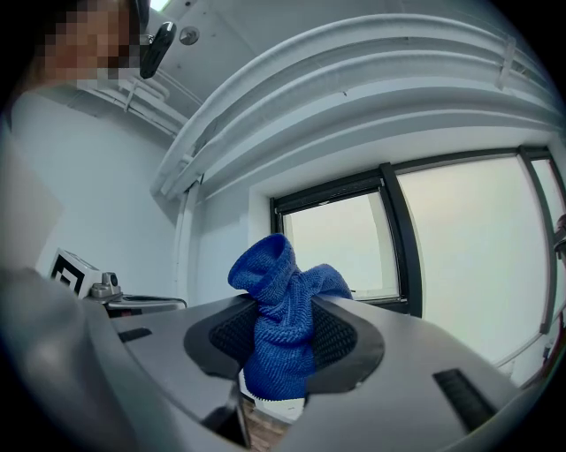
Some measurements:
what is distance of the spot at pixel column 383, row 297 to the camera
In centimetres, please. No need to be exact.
I'd say 68 centimetres.
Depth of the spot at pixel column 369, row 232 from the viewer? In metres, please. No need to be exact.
Roughly 0.83 metres from the viewpoint.
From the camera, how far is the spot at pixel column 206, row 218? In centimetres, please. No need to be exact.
Approximately 128 centimetres.
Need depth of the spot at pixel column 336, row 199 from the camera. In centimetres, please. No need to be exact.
93 centimetres or so.
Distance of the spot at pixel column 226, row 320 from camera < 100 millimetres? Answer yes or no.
yes
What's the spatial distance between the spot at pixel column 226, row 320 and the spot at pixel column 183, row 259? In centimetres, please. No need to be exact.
Just about 129 centimetres.
